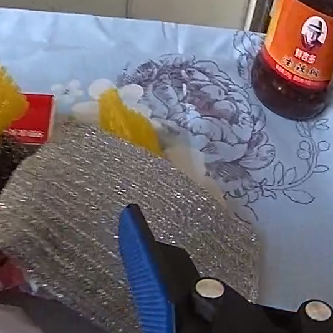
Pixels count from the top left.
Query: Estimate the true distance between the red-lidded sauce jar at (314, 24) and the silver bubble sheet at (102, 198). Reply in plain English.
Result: Straight line: 0.172 meters.
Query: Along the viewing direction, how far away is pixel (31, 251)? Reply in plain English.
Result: Looks like 0.124 meters.
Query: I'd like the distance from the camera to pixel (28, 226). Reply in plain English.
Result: Close to 0.128 meters.
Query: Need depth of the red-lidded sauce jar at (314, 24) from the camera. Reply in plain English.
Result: Roughly 0.221 meters from the viewpoint.
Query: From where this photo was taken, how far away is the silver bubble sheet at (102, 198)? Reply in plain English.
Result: It's about 0.150 meters away.
